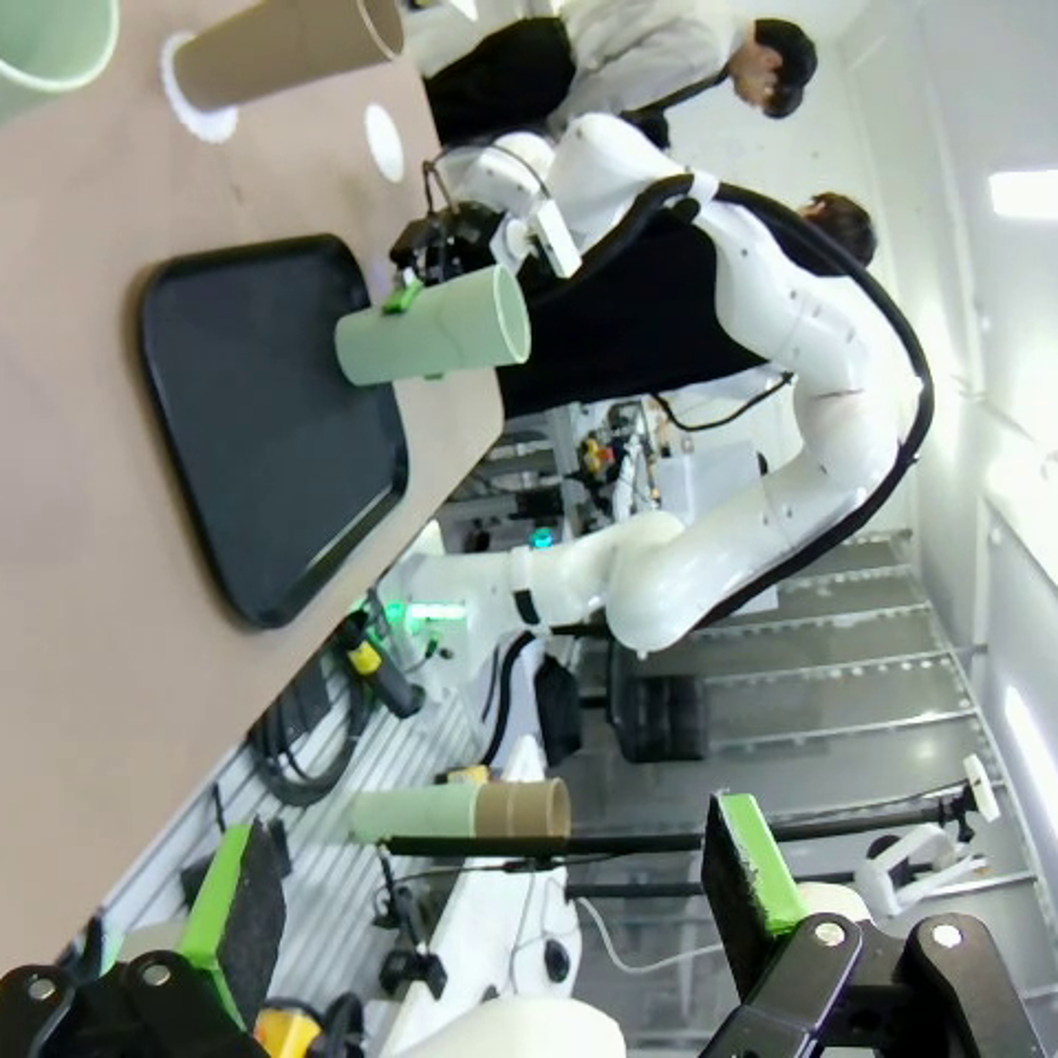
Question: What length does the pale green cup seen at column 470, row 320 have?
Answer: 0.171 m

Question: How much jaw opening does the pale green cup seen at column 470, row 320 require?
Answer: 0.077 m

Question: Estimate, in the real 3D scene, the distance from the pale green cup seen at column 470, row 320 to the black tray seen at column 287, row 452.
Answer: 0.184 m

